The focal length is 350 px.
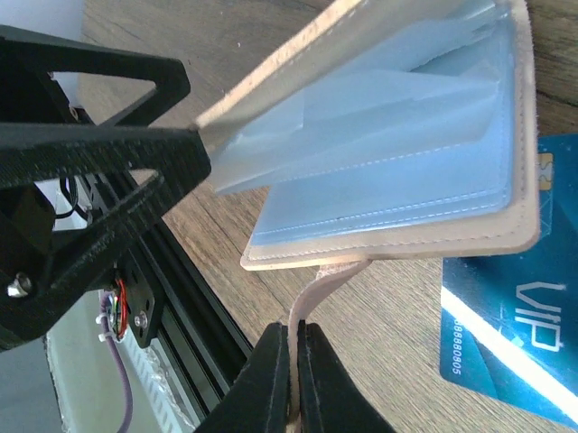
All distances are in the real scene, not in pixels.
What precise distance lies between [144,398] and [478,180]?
0.369m

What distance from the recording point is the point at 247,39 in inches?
7.94

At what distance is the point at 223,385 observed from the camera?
23.9cm

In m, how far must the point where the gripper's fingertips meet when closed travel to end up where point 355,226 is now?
0.037

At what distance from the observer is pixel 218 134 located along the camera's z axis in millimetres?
105

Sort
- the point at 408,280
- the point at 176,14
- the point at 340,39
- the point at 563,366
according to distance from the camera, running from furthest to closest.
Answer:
1. the point at 176,14
2. the point at 408,280
3. the point at 563,366
4. the point at 340,39

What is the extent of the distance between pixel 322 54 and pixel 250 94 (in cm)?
2.0

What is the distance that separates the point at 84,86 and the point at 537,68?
1.614ft

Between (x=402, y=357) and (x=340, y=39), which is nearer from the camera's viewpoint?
(x=340, y=39)

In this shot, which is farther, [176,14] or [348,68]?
[176,14]

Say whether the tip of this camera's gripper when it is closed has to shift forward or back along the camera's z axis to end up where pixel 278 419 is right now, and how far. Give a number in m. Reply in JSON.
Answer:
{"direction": "back", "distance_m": 0.040}

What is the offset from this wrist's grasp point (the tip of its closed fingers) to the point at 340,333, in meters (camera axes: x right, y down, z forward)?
(0.023, 0.020, 0.069)

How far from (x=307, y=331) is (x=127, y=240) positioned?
0.064 m

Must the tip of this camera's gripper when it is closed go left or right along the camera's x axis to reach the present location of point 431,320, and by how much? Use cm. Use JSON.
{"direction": "right", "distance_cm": 5.3}

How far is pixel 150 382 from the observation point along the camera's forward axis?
0.327 meters

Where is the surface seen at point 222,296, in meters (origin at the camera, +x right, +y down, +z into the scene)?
(-0.043, 0.054, 0.236)

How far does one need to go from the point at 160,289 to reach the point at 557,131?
0.286 m

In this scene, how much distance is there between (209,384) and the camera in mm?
254

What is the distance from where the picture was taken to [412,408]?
0.139 metres

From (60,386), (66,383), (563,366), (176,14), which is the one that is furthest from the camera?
(60,386)

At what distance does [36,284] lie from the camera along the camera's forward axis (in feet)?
0.339

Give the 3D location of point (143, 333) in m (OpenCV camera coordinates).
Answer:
(-0.131, 0.106, 0.317)

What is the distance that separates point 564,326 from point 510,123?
0.209 feet

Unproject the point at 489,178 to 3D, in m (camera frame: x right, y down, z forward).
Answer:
(0.047, -0.009, 0.081)

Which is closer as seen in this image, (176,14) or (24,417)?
(176,14)

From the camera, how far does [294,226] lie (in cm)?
11.9

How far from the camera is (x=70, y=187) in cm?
42.9
